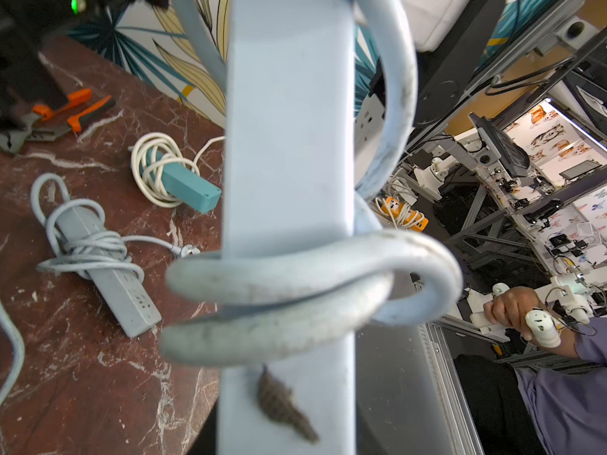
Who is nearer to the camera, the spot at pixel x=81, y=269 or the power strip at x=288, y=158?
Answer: The power strip at x=288, y=158.
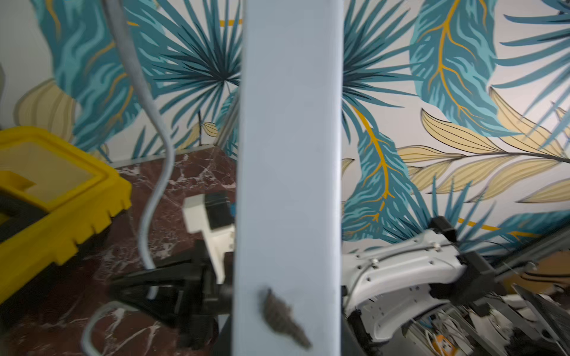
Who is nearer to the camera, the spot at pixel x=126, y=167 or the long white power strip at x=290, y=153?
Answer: The long white power strip at x=290, y=153.
